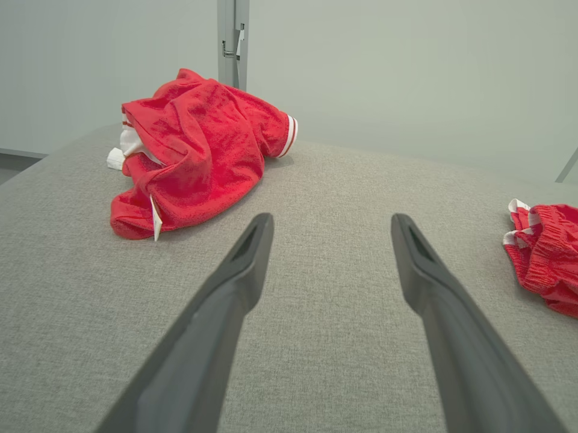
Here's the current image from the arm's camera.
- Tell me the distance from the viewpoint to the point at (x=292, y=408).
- The camera is 18.4 cm from the point at (x=292, y=408).
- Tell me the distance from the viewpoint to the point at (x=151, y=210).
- The camera is 26.5 cm from the point at (x=151, y=210).
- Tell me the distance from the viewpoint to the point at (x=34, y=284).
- The camera is 23.0 cm from the point at (x=34, y=284).
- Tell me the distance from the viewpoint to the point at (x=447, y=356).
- The camera is 6.1 cm from the point at (x=447, y=356).
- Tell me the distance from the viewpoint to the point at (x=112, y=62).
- The camera is 71.0 cm from the point at (x=112, y=62).
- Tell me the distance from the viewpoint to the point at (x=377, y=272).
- The camera is 25.3 cm from the point at (x=377, y=272).
